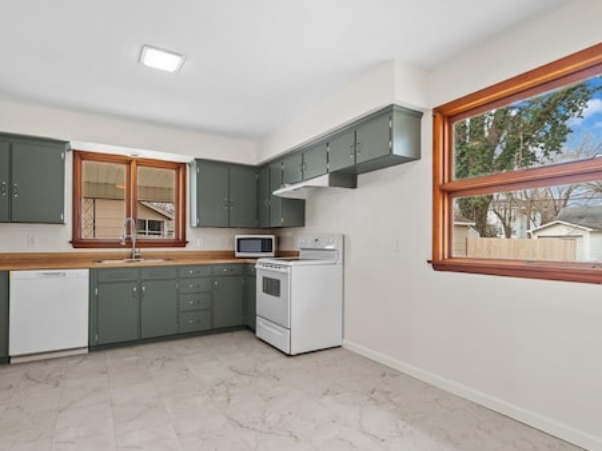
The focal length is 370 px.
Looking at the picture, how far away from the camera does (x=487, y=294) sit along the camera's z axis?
2.65 m

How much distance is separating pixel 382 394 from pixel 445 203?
1.60m

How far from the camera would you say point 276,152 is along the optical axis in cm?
474

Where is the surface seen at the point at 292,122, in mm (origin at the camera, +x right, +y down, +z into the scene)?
(-88, -1184, 4402)

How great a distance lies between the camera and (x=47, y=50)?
2.87m

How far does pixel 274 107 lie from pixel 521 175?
2487mm

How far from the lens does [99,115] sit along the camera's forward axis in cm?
426

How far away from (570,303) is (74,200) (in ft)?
15.8

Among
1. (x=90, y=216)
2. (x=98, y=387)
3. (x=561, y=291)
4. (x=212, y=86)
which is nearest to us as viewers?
(x=561, y=291)

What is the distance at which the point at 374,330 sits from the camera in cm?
361

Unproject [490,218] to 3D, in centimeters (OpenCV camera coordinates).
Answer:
(144, -5, 283)

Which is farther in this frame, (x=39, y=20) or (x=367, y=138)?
(x=367, y=138)

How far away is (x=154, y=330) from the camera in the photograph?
4149 millimetres

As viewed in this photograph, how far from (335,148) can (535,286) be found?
2.11m

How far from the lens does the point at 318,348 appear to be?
3.88 metres

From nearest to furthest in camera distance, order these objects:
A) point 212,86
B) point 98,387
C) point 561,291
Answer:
point 561,291 < point 98,387 < point 212,86

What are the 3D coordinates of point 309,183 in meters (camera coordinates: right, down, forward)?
(0.09, -0.42, 3.87)

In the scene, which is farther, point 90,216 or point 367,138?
point 90,216

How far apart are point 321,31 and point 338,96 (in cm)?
101

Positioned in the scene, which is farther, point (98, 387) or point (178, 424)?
point (98, 387)

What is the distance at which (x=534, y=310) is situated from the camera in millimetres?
2372

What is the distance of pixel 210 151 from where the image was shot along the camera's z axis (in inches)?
196

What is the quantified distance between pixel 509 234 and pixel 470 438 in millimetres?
1413
